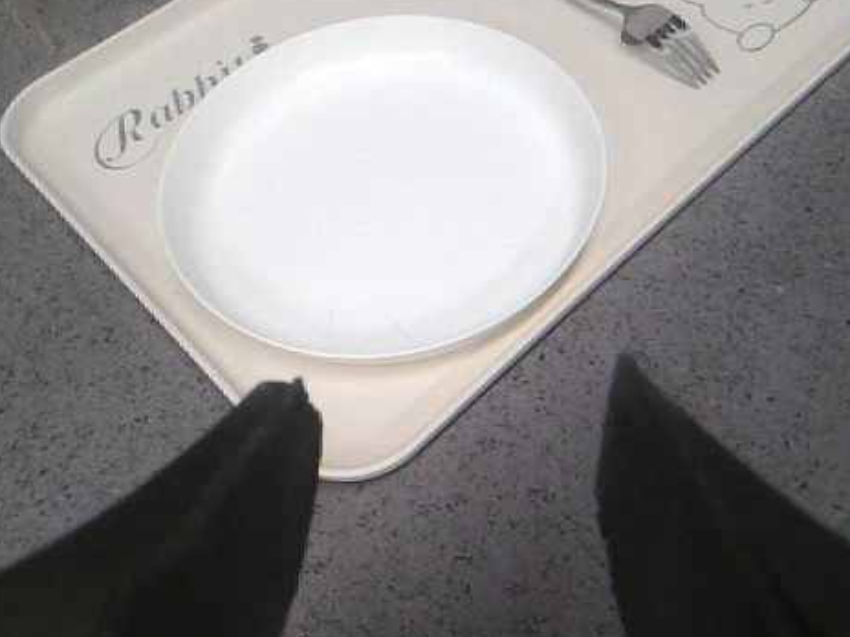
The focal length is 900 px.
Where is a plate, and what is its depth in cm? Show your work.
Position in the image: (381, 189)
Opposite edges: (162, 188), (603, 188)
Size in pixels = 603 − 162 = 441 px
Actual size ≈ 18.0 cm
Distance from the camera = focal length × actual size ÷ size in pixels = 900 × 18.0 ÷ 441 = 36.7 cm
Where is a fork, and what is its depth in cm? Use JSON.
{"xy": [651, 24], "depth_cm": 43.2}
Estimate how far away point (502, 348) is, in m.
0.334
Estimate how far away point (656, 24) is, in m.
0.431
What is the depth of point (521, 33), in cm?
44.3
